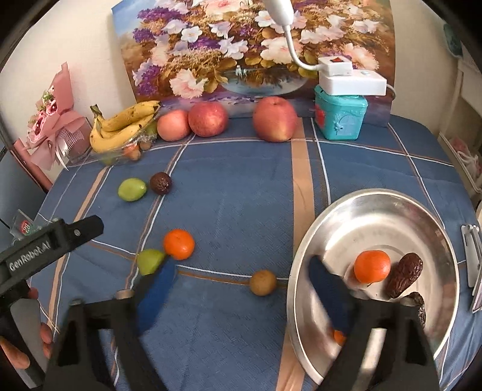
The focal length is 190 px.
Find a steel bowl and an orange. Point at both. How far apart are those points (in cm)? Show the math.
Steel bowl: at (374, 219), depth ~ 18.1 cm
Orange: at (178, 242), depth ~ 19.0 cm
Gap in the image plane ~ 23.0 cm
Depth gap = 19.0 - 18.1 = 0.9 cm
Straight-line distance = sqrt(gap in the image plane**2 + depth gap**2) = sqrt(23.0**2 + 0.9**2) = 23.0 cm
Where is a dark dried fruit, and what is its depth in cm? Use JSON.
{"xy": [161, 182], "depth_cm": 25.3}
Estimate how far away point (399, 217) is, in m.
0.169
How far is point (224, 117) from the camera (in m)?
0.308
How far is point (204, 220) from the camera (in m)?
0.229
